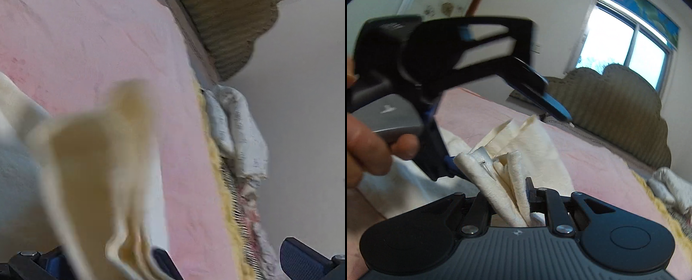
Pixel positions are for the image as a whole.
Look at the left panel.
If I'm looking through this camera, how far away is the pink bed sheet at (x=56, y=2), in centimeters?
26.4 cm

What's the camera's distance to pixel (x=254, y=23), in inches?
68.6 in

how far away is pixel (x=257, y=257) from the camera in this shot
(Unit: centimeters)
95.0 cm

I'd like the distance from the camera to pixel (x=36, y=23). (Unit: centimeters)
22.3 cm

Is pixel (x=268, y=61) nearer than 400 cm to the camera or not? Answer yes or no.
yes

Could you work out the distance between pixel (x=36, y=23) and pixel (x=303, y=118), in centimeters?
206.4 cm

